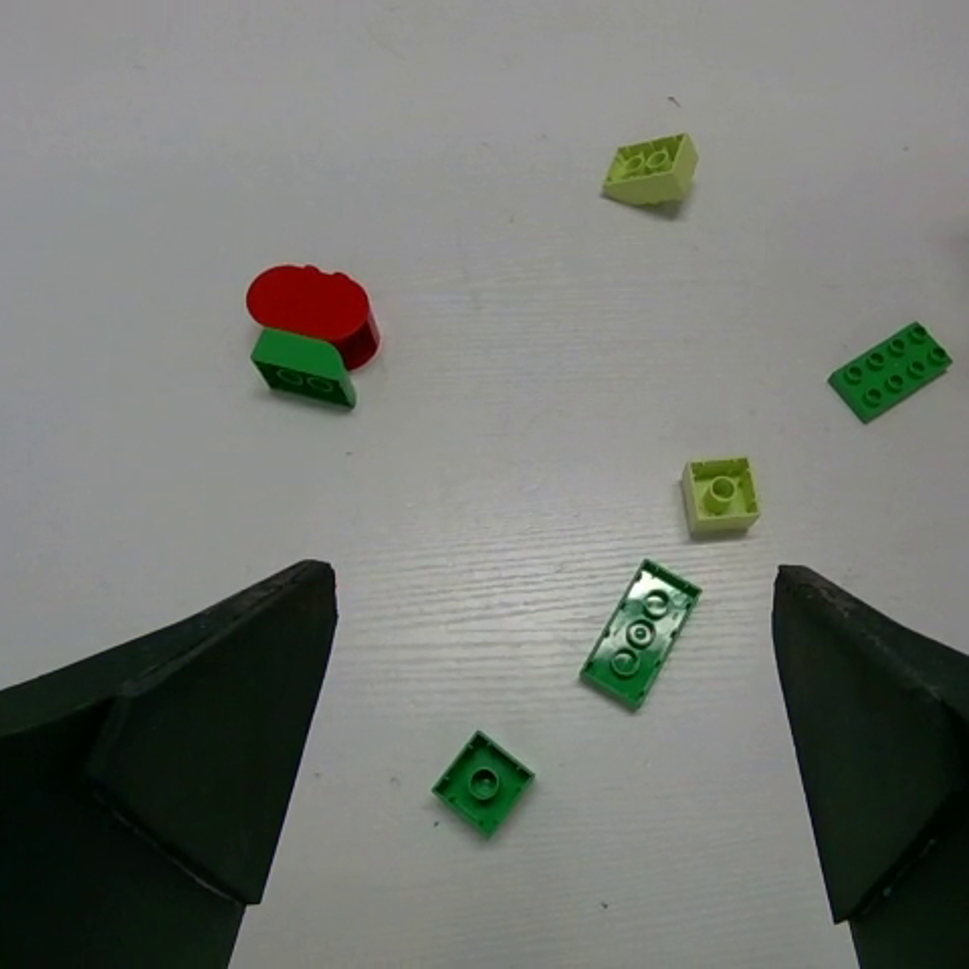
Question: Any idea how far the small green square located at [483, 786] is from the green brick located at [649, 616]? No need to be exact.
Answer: A straight line from the small green square located at [483, 786] to the green brick located at [649, 616] would be 108 mm long.

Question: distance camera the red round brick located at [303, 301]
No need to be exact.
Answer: The red round brick located at [303, 301] sits 403 mm from the camera.

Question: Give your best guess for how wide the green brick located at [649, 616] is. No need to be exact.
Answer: The green brick located at [649, 616] measures 30 mm across.

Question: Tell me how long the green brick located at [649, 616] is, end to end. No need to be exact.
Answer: The estimated length of the green brick located at [649, 616] is 65 mm.

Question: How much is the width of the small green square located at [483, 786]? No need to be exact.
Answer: The small green square located at [483, 786] has a width of 32 mm.

